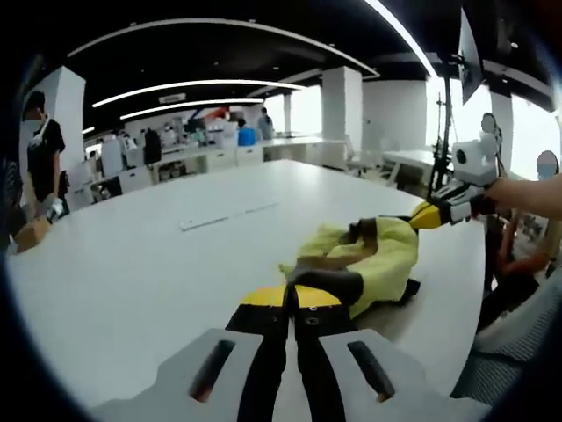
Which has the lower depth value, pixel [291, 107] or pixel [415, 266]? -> Pixel [415, 266]
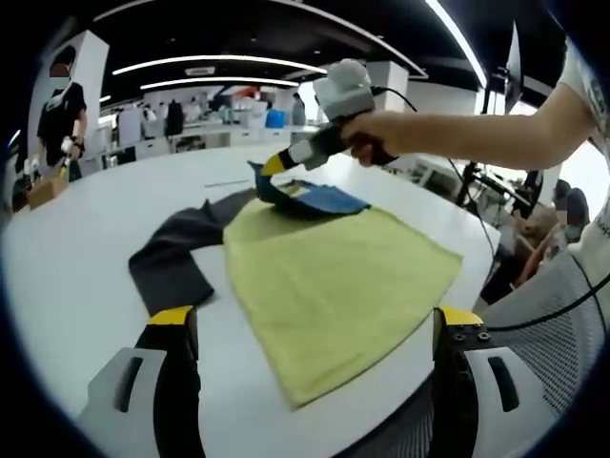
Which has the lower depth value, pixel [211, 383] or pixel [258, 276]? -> Pixel [211, 383]
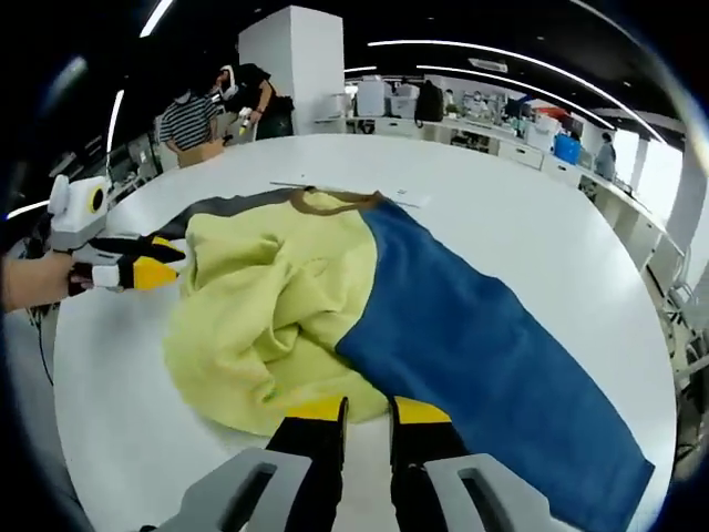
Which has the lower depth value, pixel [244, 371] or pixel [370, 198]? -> Pixel [244, 371]
